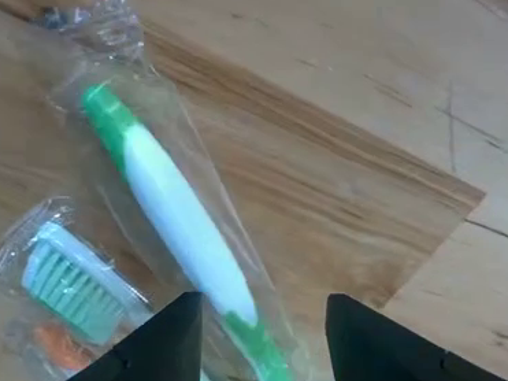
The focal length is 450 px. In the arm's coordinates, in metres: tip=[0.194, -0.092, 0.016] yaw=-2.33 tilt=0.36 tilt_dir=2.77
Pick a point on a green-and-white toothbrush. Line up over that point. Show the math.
Green-and-white toothbrush: at (180, 219)
Where the gripper would land: (259, 296)
Error right in the image ≈ -0.018 m
Error up in the image ≈ 0.025 m
Image right, in the arm's axes = (cos(yaw), sin(yaw)) = (cos(-2.33), sin(-2.33)) = (-0.688, -0.725)
Image up, in the arm's axes = (-sin(yaw), cos(yaw)) = (0.725, -0.688)
Move = error right × image right + error up × image up = -0.018 × (-0.688, -0.725) + 0.025 × (0.725, -0.688) = (0.031, -0.004) m
New position = tip + move = (0.194, -0.092) + (0.031, -0.004) = (0.225, -0.096) m
Distance to move = √(0.031² + (-0.004)²) = 0.031 m
Lined up before the move (within 0.02 m)? 0.031 ≥ 0.02, so no
